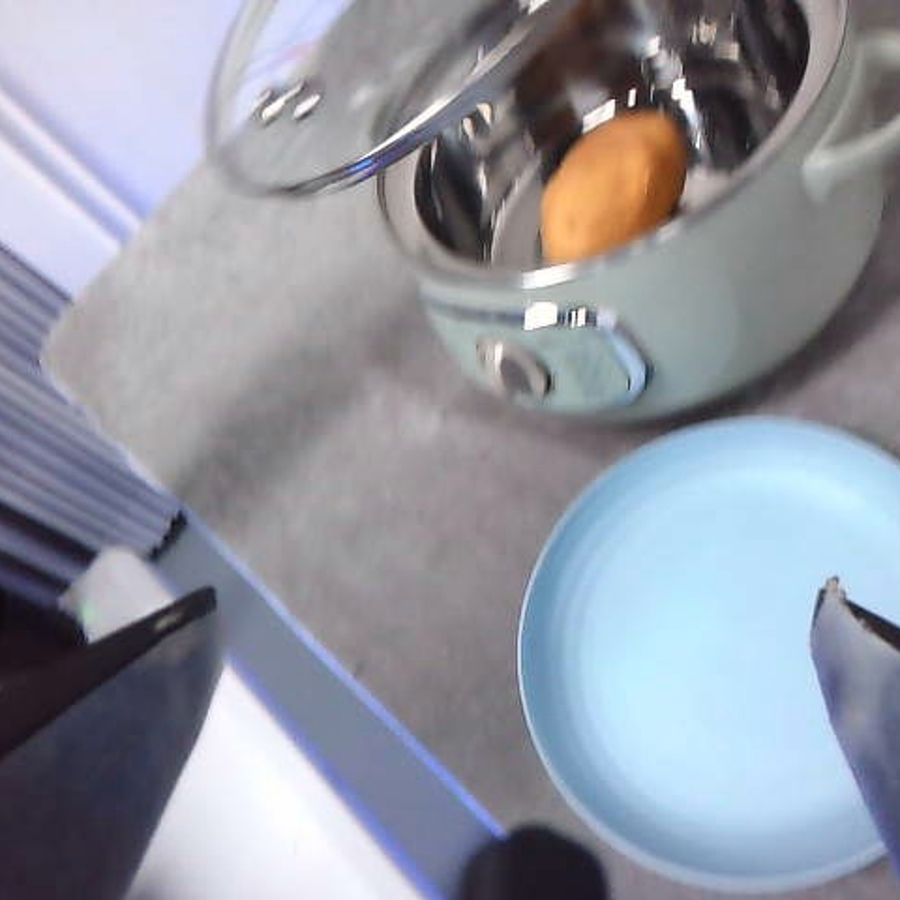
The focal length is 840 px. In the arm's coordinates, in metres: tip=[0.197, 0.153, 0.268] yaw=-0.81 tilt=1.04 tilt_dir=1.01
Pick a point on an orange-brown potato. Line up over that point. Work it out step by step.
Orange-brown potato: at (614, 182)
Going straight down, the gripper lands at: (761, 871)
Offset right in the image ≈ -0.012 m
Offset up in the image ≈ 0.290 m
Image right, in the arm's axes = (cos(yaw), sin(yaw)) = (cos(-0.81), sin(-0.81)) = (0.689, -0.724)
Image up, in the arm's axes = (-sin(yaw), cos(yaw)) = (0.724, 0.689)
Move = offset right * image right + offset up * image up = -0.012 * (0.689, -0.724) + 0.290 * (0.724, 0.689) = (0.202, 0.208) m
New position = tip + move = (0.197, 0.153) + (0.202, 0.208) = (0.399, 0.361) m
Length of the move = sqrt(0.202^2 + 0.208^2) = 0.290 m
Lined up to begin with (within 0.02 m)? 0.290 >= 0.02, so no
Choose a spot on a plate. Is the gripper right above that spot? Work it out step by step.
Plate: at (750, 640)
Going straight down, the gripper lands at: (761, 871)
Offset right in the image ≈ 0.009 m
Offset up in the image ≈ 0.094 m
Image right, in the arm's axes = (cos(yaw), sin(yaw)) = (cos(-0.81), sin(-0.81)) = (0.689, -0.724)
Image up, in the arm's axes = (-sin(yaw), cos(yaw)) = (0.724, 0.689)
Move = offset right * image right + offset up * image up = 0.009 * (0.689, -0.724) + 0.094 * (0.724, 0.689) = (0.074, 0.058) m
New position = tip + move = (0.197, 0.153) + (0.074, 0.058) = (0.271, 0.211) m
Length of the move = sqrt(0.074^2 + 0.058^2) = 0.094 m
Lined up (within 0.02 m)? 0.094 >= 0.02, so no
